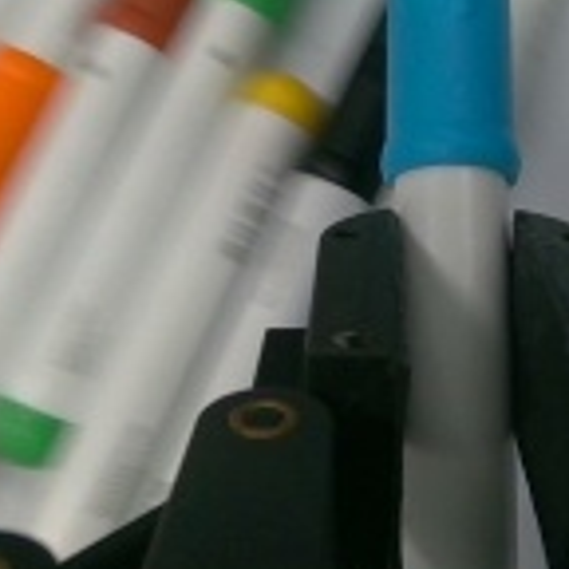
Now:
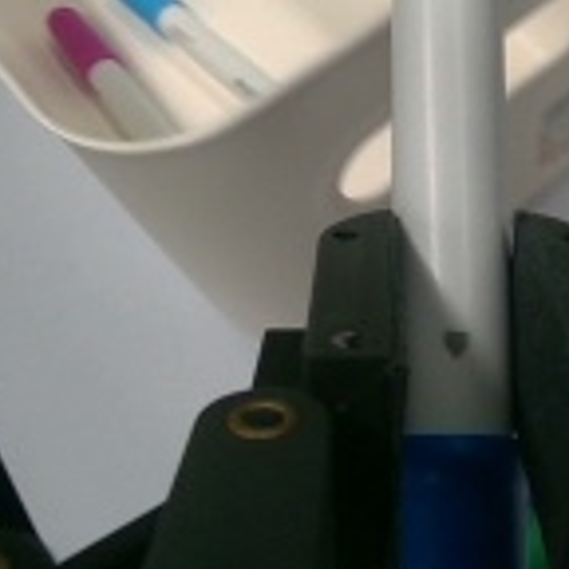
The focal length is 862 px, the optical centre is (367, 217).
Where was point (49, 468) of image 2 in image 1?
out of view
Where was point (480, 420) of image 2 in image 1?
moved
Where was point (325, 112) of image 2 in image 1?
out of view
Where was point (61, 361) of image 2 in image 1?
out of view
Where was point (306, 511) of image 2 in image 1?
on the gripper
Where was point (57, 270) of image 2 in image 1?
out of view
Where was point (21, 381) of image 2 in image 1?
out of view
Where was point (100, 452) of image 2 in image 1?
out of view
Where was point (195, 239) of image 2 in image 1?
out of view
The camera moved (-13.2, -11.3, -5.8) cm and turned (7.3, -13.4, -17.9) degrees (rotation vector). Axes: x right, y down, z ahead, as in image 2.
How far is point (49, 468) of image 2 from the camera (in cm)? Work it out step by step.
Match in image 1: out of view, so can't triangulate
Depth by eye ≈ 29.7 cm
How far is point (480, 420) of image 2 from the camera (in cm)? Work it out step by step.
Match in image 1: it moved, so can't triangulate
Depth by eye ≈ 9.3 cm
